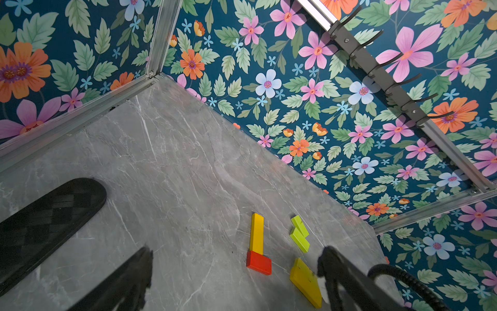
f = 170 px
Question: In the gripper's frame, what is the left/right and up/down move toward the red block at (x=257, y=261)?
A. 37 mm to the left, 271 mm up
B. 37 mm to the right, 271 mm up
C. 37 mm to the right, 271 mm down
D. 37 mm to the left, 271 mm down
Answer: C

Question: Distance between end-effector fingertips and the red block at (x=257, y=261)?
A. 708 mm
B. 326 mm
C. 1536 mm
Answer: B

